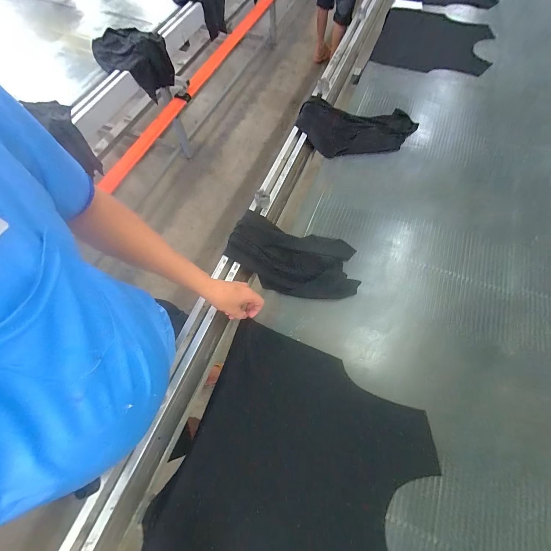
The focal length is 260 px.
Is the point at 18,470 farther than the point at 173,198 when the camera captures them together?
No

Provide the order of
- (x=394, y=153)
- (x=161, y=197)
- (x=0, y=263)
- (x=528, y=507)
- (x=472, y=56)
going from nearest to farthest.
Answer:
(x=0, y=263), (x=528, y=507), (x=394, y=153), (x=472, y=56), (x=161, y=197)

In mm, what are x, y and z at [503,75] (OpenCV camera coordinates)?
(944, -829, 1064)

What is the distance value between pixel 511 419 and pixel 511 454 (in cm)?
6.3

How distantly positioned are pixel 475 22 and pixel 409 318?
1.48 m

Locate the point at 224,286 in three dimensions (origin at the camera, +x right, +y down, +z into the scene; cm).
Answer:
(-10.2, 2.2, 51.1)

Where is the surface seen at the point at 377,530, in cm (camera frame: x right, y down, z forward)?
(17.4, 43.4, 43.5)

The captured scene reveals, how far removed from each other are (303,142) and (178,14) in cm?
94.0

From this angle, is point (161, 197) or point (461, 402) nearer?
point (461, 402)

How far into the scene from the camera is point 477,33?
113.6 cm

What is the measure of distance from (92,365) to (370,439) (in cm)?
49.7

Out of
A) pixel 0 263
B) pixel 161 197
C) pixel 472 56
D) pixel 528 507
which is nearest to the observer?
pixel 0 263

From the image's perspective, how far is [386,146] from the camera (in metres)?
0.81

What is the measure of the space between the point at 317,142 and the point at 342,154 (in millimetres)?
86

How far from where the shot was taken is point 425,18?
1.22 meters

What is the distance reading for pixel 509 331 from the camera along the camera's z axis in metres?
0.59

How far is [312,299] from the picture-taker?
602 millimetres

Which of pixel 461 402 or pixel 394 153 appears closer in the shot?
pixel 461 402

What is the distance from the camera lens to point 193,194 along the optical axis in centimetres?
172.7

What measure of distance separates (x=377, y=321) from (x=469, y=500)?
33.8 cm

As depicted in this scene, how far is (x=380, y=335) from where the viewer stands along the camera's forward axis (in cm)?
56.6

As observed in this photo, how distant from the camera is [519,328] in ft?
1.95

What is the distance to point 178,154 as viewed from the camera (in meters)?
1.73
